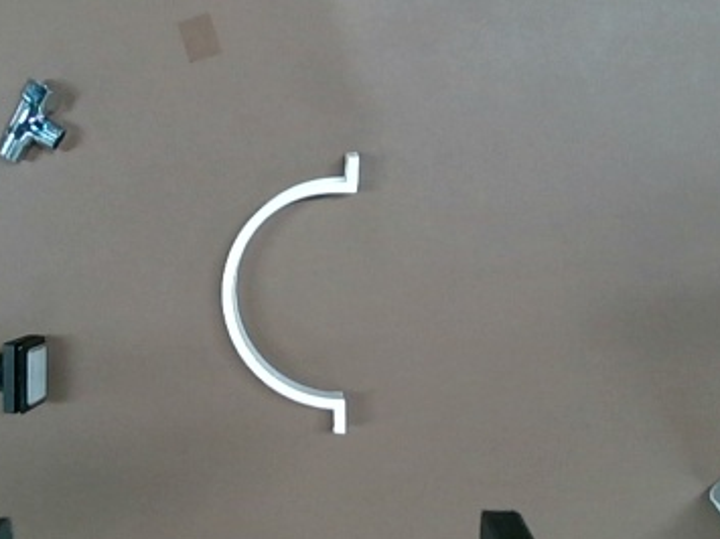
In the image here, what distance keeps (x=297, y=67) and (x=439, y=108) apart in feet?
0.342

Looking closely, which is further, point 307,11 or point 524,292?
point 524,292

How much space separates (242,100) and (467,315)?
0.732ft

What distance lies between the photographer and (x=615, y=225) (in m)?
0.578

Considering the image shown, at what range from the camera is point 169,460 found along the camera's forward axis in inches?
22.63

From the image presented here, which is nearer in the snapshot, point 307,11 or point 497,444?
point 307,11

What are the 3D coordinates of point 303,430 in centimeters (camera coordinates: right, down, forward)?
(-4.2, 11.8, 58.0)

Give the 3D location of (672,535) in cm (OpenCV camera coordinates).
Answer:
(23.1, 19.8, 61.0)

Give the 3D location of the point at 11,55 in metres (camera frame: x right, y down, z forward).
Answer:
(-0.246, -0.151, 0.530)

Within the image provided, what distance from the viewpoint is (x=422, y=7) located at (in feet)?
1.799

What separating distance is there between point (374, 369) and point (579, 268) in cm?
16.5

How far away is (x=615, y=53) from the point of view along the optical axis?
56.3 centimetres

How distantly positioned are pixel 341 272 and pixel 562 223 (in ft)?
0.533

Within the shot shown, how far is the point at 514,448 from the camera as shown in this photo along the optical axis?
593mm

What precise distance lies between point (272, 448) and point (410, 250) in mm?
177

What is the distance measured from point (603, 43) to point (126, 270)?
1.232 feet

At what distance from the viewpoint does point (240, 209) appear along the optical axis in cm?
55.6

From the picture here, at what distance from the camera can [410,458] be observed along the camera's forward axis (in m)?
0.588

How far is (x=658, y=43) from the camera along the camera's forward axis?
0.564 m

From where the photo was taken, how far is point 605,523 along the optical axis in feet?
1.986

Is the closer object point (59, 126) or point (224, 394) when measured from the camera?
point (59, 126)
